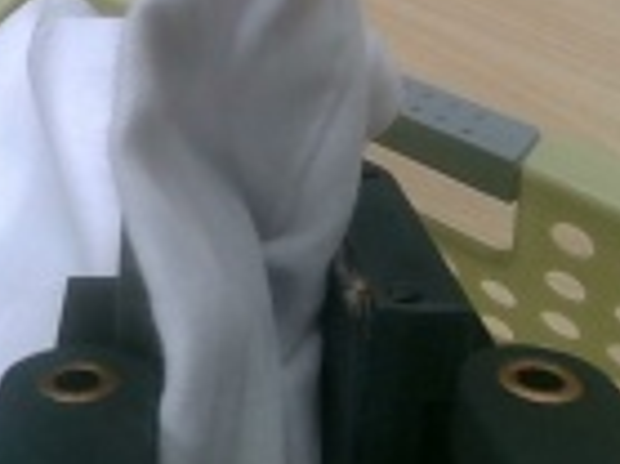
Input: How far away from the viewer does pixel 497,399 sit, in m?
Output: 0.074
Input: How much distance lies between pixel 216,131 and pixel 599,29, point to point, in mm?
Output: 265
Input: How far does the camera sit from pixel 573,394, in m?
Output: 0.076
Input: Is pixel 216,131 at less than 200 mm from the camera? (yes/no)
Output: yes
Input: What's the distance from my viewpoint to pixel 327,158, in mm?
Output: 90
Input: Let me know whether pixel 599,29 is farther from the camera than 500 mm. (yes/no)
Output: no
